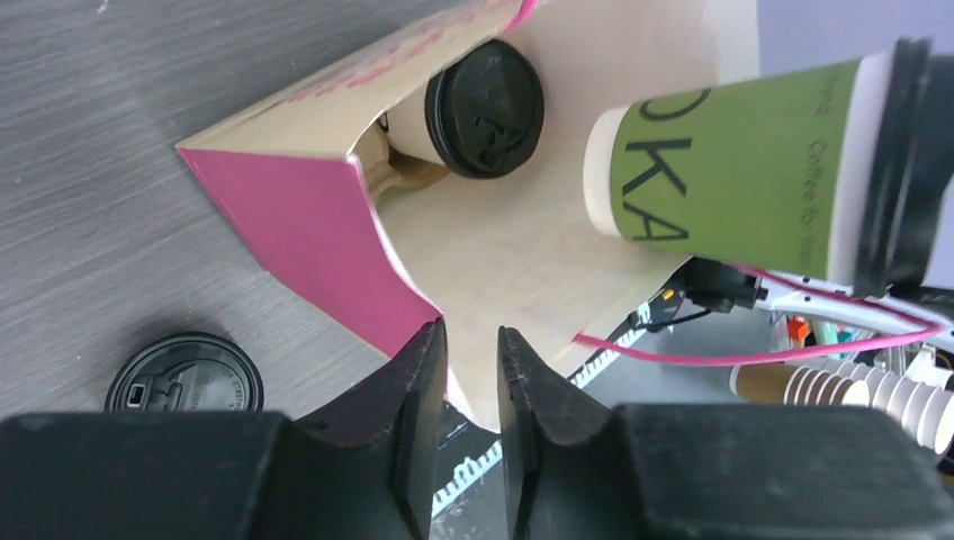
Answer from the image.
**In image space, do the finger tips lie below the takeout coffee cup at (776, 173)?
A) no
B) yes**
B

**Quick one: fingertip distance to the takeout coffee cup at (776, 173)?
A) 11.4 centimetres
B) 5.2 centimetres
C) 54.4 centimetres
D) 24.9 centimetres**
A

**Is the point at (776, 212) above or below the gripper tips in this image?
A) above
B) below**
A

